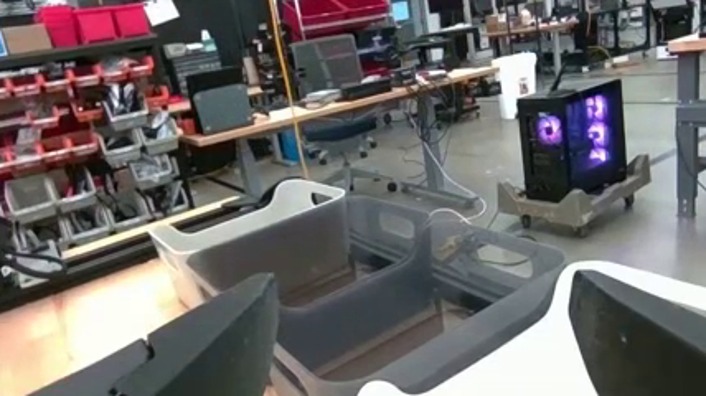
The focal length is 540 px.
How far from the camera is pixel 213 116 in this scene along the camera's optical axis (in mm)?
2052

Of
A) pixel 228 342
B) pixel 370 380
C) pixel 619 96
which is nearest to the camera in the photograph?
pixel 228 342

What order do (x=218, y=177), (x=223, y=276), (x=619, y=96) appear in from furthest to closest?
(x=218, y=177) > (x=619, y=96) > (x=223, y=276)

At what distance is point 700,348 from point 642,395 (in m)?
0.016

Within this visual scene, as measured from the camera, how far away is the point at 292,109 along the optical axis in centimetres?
226.8

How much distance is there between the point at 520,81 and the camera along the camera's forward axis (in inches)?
140.51

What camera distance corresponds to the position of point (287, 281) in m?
0.558

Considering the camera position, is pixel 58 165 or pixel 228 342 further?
pixel 58 165

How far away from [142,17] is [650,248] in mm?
2103

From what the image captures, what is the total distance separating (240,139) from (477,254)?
5.527ft

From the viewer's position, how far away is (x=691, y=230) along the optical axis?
6.828 feet

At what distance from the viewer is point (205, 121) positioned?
6.689 feet

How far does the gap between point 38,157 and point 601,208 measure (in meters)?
2.162

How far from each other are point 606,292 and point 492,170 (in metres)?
3.026

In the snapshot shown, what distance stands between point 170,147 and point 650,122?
2.908 metres

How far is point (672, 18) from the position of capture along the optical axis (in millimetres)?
3967

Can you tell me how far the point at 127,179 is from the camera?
202.7 cm

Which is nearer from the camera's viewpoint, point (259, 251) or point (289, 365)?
point (289, 365)

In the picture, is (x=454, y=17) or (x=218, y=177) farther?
(x=454, y=17)

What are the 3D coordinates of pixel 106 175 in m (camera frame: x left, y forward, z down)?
(0.922, 2.021, -0.083)

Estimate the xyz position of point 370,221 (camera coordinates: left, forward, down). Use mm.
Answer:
(-19, 571, 26)

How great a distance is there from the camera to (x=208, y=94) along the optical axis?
6.662 ft

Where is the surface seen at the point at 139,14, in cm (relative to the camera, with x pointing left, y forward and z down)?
(78.8, 199.1, -68.0)
